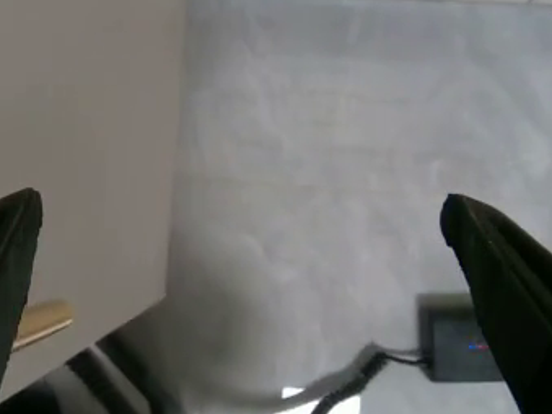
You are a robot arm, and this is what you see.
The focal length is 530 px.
From the camera, how far is the spot at pixel (214, 7) in centimetres? Reply in plain English. From the lens, the spot at pixel (214, 7) is about 77.9 cm away.
Not the pixel distance, the real one: how far is the spot at pixel (365, 145) from the spot at pixel (326, 152) in centimetres? Reply in plain English. The segment joining the spot at pixel (365, 145) and the spot at pixel (326, 152) has a length of 5.6 cm.
How far is the spot at pixel (378, 382) from where the picture was taken in centimetres? Reply in plain English. Relative to the camera, the spot at pixel (378, 382) sits at a depth of 77.4 cm.
Can you estimate how far the spot at pixel (403, 170) is from the spot at pixel (409, 95) in centimetres? Reply in plain English. Taking depth into account, the spot at pixel (409, 95) and the spot at pixel (403, 170) are 10.7 cm apart.
distance from camera to the spot at pixel (326, 152) in centimetres? Reply in plain English. The spot at pixel (326, 152) appears at a camera distance of 78.6 cm.
At what distance from the camera does the spot at pixel (409, 95) appear in centimetres? Reply in plain English. The spot at pixel (409, 95) is at a depth of 79.2 cm.
distance from the spot at pixel (214, 7) to the spot at pixel (165, 409) in centimetres? Reply in plain English. Measured point to point, the spot at pixel (214, 7) and the spot at pixel (165, 409) are 59.4 cm apart.
Looking at this photo, what's the depth of the spot at pixel (403, 170) in centimetres? Reply in plain English. The distance between the lens and the spot at pixel (403, 170) is 79.1 cm.
